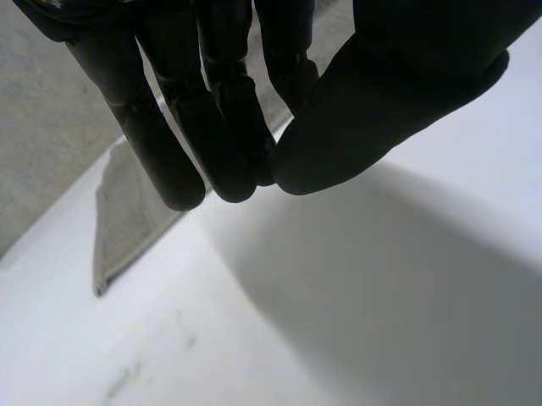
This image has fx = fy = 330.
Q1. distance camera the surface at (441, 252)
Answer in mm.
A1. About 130 millimeters.

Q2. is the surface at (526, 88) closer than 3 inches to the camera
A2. No.

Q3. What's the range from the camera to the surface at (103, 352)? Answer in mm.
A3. About 204 millimeters.

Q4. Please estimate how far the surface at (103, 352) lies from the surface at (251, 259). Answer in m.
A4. About 0.114 meters.

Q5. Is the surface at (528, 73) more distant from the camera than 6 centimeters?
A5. Yes.

